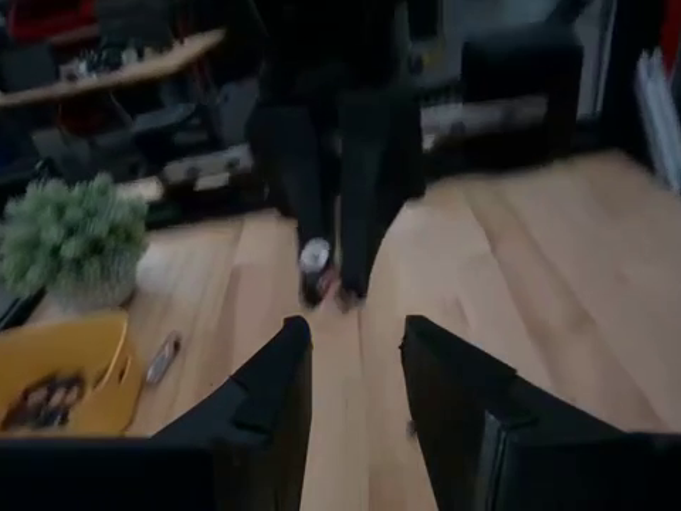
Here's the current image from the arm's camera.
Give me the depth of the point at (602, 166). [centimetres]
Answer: The camera is 55.7 centimetres from the point at (602, 166).
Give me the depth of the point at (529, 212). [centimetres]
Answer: The camera is 50.6 centimetres from the point at (529, 212).
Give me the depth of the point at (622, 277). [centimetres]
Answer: The camera is 40.4 centimetres from the point at (622, 277).
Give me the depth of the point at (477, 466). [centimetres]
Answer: The camera is 6.8 centimetres from the point at (477, 466).
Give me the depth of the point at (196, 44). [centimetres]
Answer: The camera is 266.4 centimetres from the point at (196, 44).
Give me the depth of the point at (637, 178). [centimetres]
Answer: The camera is 52.4 centimetres from the point at (637, 178).
